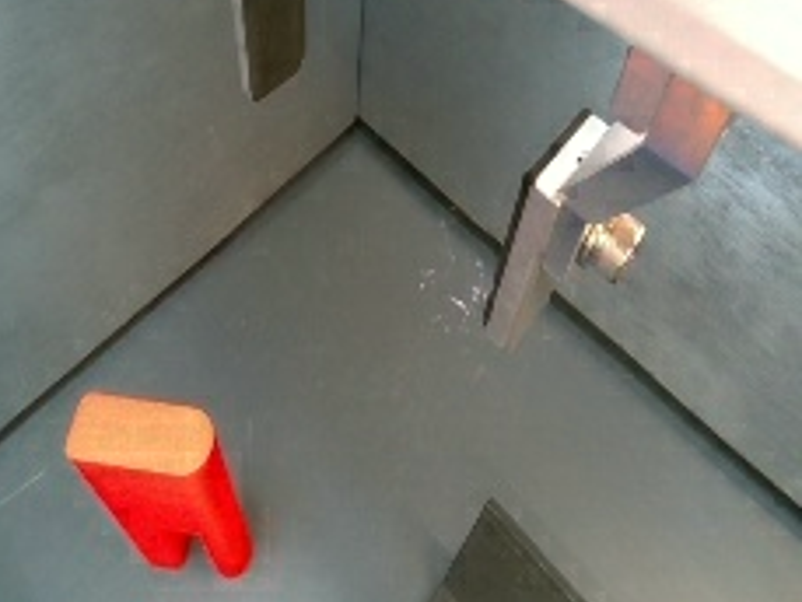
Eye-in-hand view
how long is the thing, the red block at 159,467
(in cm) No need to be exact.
Approximately 10 cm
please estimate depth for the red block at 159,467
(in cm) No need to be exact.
Approximately 19 cm
